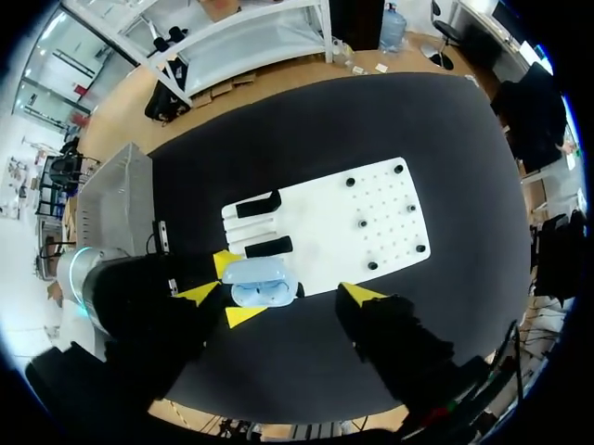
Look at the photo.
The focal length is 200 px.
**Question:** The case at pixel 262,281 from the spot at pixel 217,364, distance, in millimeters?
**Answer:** 312

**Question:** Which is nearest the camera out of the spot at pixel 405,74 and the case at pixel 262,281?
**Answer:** case at pixel 262,281

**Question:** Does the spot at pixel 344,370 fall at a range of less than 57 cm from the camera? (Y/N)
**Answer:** Y

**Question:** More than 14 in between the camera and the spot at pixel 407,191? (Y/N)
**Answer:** N

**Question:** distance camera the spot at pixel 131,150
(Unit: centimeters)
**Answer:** 28.0

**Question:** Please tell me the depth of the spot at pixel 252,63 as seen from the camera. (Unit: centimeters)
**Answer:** 104.7

